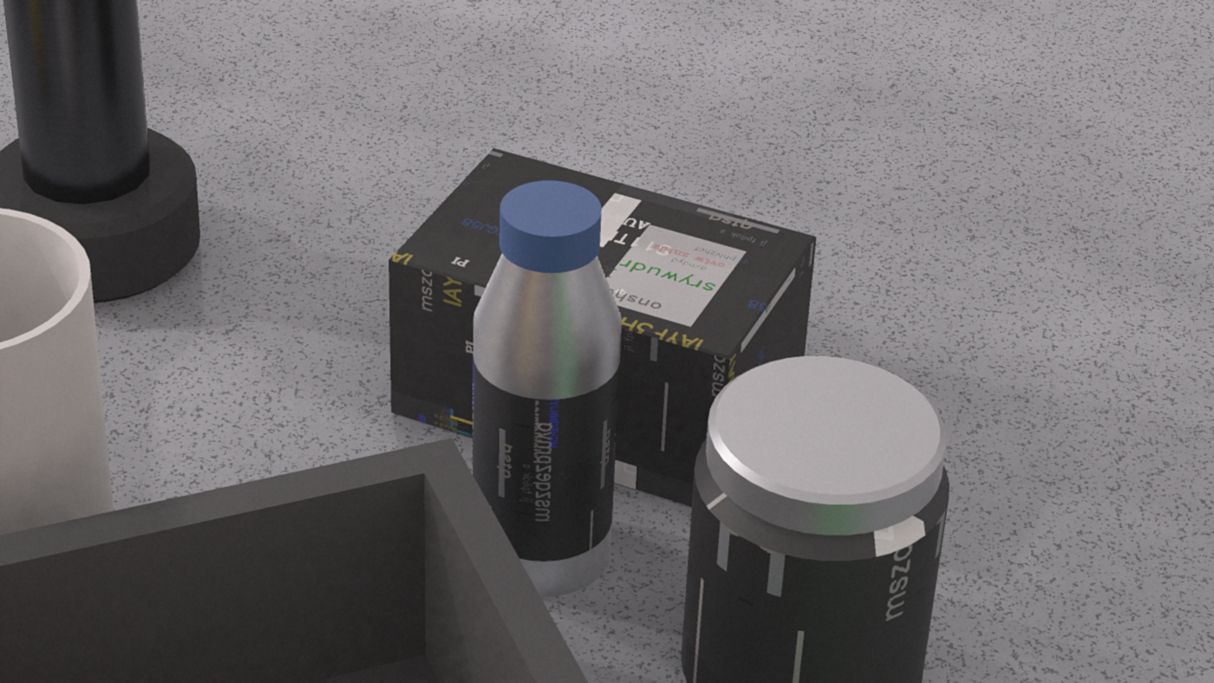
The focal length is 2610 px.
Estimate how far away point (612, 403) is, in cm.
80.1
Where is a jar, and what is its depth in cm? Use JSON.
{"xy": [815, 528], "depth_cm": 72.5}
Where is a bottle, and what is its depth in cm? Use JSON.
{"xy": [549, 387], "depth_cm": 78.0}
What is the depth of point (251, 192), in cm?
101.3
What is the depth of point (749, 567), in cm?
73.9
